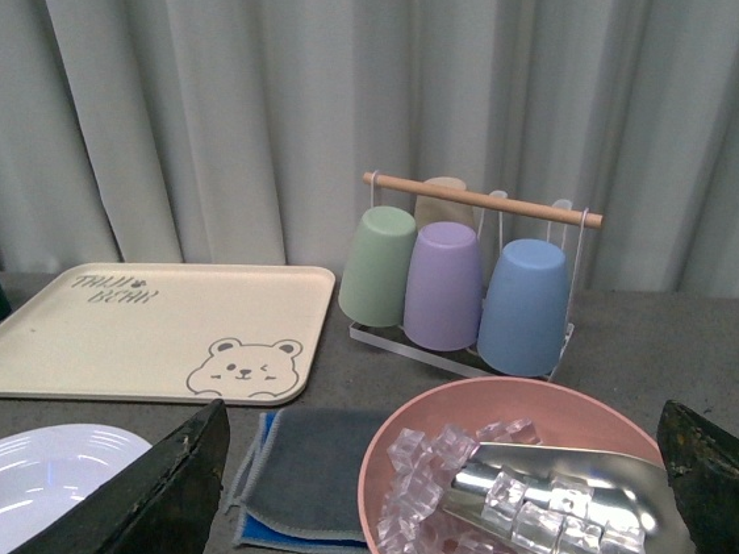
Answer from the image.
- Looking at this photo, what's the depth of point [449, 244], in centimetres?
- Approx. 46.2cm
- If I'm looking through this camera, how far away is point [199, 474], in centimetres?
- Approx. 8.6cm
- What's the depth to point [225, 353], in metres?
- Approx. 0.591m
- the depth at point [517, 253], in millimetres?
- Approx. 444mm
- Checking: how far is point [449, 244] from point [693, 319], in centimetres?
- Approx. 38.4cm
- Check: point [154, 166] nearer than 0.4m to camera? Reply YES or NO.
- NO
